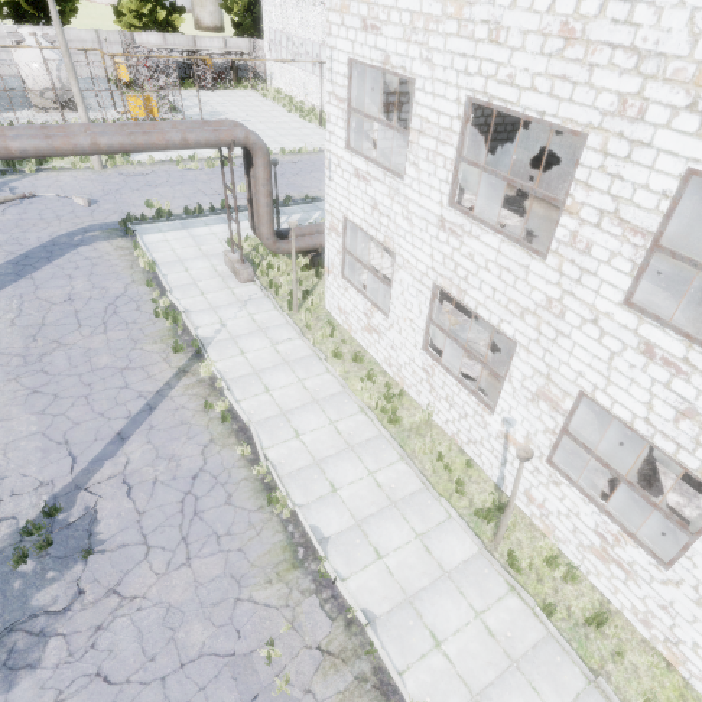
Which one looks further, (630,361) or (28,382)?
(28,382)

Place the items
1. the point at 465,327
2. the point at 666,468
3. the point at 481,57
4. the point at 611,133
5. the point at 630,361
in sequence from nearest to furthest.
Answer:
the point at 611,133, the point at 630,361, the point at 481,57, the point at 666,468, the point at 465,327

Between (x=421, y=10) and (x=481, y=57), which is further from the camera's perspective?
(x=421, y=10)

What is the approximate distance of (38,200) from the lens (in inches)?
935

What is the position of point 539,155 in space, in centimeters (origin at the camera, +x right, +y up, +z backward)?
(759, 774, -1823)

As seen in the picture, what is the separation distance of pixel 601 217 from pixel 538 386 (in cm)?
353

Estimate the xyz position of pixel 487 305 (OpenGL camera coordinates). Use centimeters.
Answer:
(302, 97, -990)

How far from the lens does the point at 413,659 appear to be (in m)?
8.07

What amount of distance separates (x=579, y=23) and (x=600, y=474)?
9510mm

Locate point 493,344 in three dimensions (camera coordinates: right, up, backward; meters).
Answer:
(4.91, 0.19, -15.40)

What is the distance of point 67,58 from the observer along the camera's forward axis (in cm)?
2458

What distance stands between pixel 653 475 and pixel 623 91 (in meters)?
9.20

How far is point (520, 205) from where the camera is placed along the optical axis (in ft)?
44.8

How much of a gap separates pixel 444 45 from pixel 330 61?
4654 mm

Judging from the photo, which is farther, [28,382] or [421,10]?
[28,382]

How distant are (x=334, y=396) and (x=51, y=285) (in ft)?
37.9

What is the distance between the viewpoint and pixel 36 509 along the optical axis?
10416 millimetres

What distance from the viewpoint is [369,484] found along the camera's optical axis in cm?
1114

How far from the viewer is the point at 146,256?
18.9 metres

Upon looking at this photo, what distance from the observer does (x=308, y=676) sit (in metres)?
7.82

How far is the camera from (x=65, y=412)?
12.7 m

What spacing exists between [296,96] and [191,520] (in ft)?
153

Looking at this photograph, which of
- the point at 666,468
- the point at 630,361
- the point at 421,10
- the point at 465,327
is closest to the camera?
the point at 630,361
